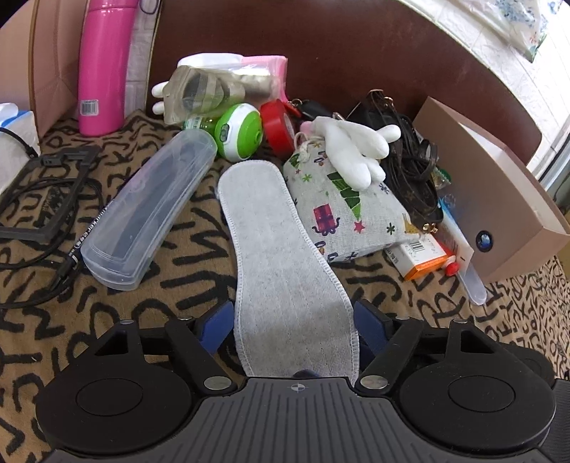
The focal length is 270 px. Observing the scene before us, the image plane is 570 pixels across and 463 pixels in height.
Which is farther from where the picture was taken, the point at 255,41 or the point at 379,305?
the point at 255,41

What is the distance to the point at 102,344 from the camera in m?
0.07

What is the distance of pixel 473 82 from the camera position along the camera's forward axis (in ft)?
1.06

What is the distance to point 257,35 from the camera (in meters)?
0.25

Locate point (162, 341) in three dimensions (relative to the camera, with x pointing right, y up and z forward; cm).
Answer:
(-4.8, -3.6, 8.3)

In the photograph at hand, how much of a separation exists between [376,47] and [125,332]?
1.300 feet

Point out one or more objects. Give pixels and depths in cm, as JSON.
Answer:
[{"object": "grey felt insole", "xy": [281, 256], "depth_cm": 18.0}, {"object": "printed pouch", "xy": [341, 210], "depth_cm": 19.6}, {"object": "pink flask", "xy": [103, 67], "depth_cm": 18.4}, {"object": "white glove", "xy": [356, 146], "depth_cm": 19.8}, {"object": "tan box", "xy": [499, 199], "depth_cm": 23.5}, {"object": "green-white ball", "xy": [239, 131], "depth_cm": 22.7}]

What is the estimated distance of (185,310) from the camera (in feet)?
0.50

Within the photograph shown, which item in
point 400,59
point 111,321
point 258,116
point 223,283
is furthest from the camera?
point 400,59

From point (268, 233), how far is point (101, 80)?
10.25 inches

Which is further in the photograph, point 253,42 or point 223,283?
point 253,42

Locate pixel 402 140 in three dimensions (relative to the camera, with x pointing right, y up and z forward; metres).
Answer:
(0.119, 0.114, 0.265)

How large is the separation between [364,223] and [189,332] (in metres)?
0.15

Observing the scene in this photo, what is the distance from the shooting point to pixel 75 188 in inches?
6.19

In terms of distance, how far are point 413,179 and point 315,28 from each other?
222mm

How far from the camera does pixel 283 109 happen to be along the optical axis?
277mm

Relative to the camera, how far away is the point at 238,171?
0.741 feet

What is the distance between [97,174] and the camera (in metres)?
0.19
